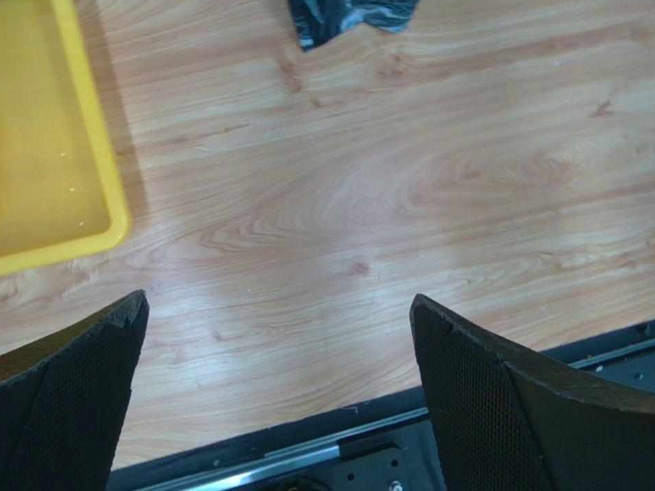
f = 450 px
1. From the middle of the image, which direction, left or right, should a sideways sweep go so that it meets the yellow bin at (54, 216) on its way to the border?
Left.
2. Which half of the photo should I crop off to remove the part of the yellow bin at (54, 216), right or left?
Left.
